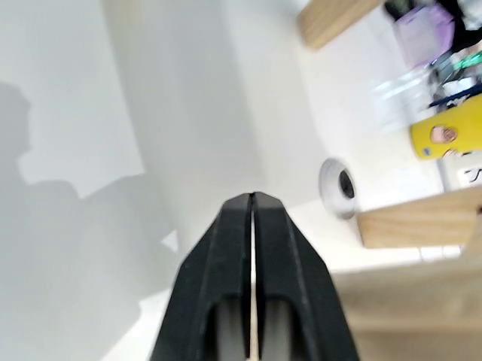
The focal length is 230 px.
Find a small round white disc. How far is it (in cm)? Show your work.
Pixel: (335, 187)
Opposite edges: (332, 158), (341, 219)
Size in pixels = sqrt((341 - 332)**2 + (219 - 158)**2) = 62 px
True size ~ 6.1 cm
Depth = focal length * true size / size in pixels = 230 * 6.1 / 62 = 22.6 cm
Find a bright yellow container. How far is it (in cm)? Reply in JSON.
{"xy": [460, 123], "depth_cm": 33.6}
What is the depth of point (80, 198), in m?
0.097
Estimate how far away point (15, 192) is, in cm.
8.5
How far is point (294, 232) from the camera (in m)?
0.072
